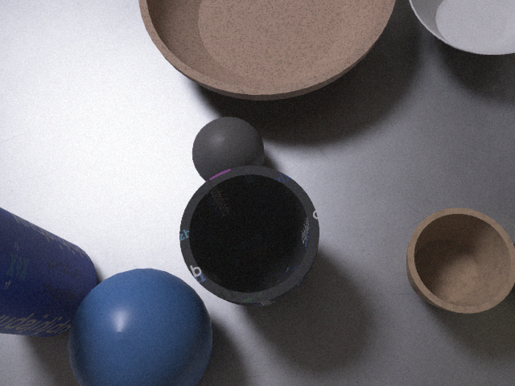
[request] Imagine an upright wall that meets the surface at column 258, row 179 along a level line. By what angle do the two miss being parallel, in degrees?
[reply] 1°
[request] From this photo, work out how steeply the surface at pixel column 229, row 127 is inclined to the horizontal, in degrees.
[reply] 24°
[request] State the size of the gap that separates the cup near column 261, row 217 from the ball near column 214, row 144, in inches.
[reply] 0.4 in
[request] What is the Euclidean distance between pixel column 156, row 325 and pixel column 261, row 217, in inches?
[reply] 3.4 in
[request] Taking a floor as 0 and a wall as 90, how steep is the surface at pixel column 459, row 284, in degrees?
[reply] 0°
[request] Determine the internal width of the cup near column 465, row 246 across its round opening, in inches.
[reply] 1.7 in
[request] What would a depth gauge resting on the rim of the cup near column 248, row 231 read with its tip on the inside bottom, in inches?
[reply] 2.5 in
